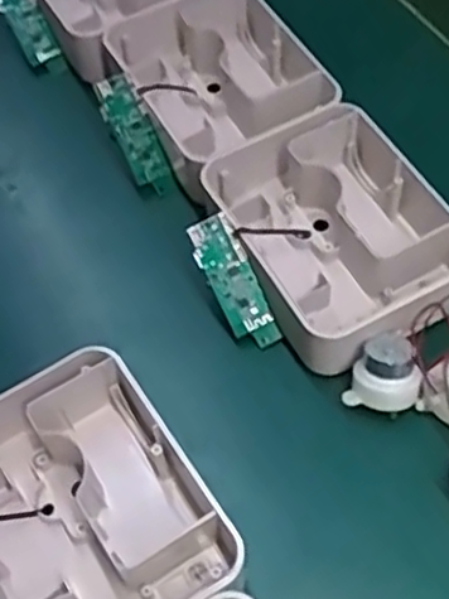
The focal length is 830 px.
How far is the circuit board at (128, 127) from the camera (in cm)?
47.2
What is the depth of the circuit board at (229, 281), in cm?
42.1
